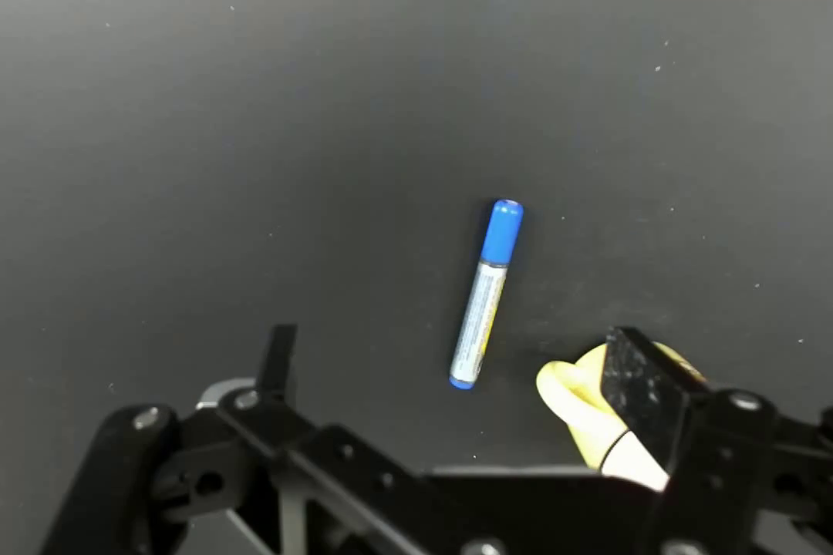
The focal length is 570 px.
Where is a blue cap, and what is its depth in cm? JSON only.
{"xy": [508, 210], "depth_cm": 33.5}
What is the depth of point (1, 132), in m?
0.338
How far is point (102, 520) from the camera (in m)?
0.083
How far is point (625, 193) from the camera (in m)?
0.342
